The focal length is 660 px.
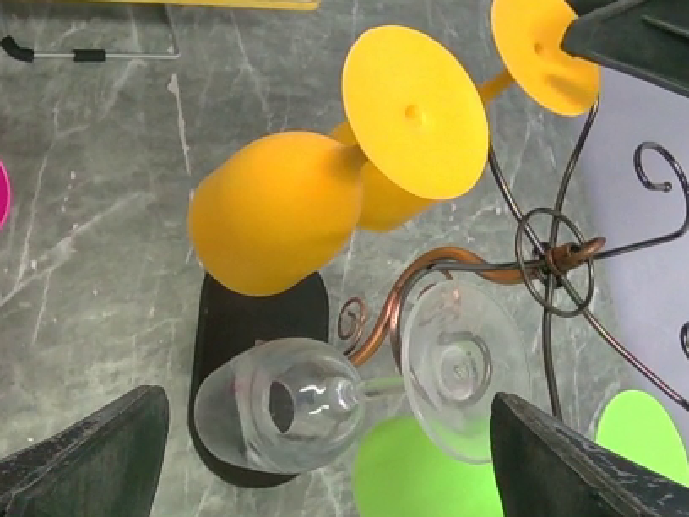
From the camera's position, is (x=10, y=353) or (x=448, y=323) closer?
(x=448, y=323)

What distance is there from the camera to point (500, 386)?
256 millimetres

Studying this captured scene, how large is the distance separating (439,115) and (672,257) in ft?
2.401

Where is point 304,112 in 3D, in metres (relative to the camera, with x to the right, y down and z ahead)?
(-0.041, -0.149, 0.695)

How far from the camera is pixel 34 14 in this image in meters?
0.559

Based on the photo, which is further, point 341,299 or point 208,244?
point 341,299

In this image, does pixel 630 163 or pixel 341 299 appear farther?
pixel 630 163

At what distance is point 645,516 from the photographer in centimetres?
7.4

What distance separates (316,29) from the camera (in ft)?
2.431

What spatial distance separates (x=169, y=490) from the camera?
49.9 cm

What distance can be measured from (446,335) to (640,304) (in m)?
0.776

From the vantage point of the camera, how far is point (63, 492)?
0.090 metres

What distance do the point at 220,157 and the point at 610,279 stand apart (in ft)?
2.024

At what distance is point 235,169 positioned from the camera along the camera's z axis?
0.353 m

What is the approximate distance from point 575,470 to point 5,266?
481 millimetres

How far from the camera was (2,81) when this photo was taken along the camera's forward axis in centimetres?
52.5

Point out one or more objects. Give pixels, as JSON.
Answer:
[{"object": "wine glass rack", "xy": [554, 261]}]

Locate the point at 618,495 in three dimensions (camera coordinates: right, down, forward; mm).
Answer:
(36, 31, 84)
